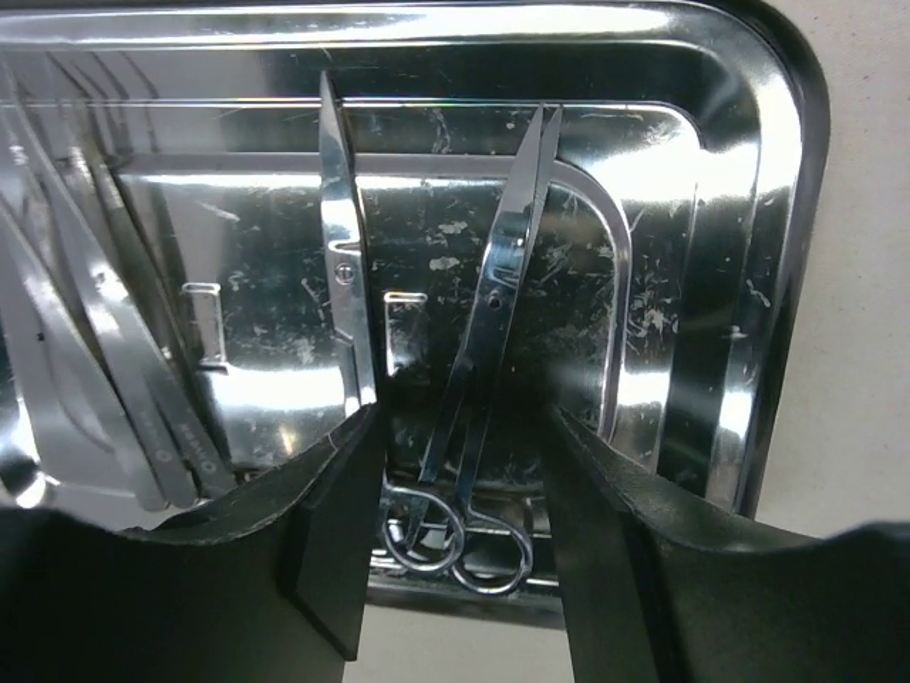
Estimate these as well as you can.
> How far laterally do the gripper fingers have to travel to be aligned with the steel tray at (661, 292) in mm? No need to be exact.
51 millimetres to the right
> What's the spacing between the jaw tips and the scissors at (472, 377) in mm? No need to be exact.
Approximately 12 millimetres
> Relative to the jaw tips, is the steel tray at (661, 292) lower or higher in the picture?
Higher
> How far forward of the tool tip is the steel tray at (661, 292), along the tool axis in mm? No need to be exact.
Approximately 20 millimetres
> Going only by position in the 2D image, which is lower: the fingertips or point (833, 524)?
Point (833, 524)
